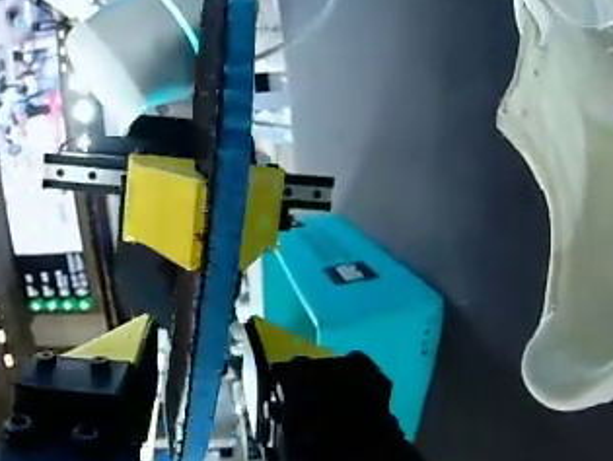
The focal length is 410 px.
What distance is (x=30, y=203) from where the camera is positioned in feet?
18.088

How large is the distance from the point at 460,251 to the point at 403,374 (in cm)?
14.6

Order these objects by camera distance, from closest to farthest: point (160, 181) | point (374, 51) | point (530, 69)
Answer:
point (160, 181)
point (530, 69)
point (374, 51)

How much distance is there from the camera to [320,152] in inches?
30.86

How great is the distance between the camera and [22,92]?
497.2 centimetres

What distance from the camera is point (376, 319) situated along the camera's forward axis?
1.303 feet

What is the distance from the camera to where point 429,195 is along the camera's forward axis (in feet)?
1.404

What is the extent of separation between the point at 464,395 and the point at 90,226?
6.696 metres

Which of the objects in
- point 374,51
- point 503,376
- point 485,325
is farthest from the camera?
point 374,51

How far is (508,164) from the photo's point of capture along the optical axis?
11.77 inches

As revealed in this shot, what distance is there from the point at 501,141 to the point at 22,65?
6793mm

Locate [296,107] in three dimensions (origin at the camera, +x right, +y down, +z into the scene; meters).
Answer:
(-0.017, -0.273, 0.899)

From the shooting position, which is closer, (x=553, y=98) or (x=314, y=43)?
(x=553, y=98)

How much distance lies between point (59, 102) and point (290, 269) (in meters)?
6.368

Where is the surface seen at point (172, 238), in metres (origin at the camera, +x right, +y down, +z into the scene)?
(-0.033, 0.002, 0.097)

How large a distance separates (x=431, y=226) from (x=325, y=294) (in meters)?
0.133

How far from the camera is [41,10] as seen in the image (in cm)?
466.1

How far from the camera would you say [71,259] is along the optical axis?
19.712ft

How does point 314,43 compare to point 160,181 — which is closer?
point 160,181

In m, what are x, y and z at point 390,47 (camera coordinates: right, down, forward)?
(0.107, -0.207, 0.444)

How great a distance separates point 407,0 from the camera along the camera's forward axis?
1.252 feet

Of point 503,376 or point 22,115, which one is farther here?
point 22,115

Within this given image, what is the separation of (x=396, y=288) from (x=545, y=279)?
195 millimetres
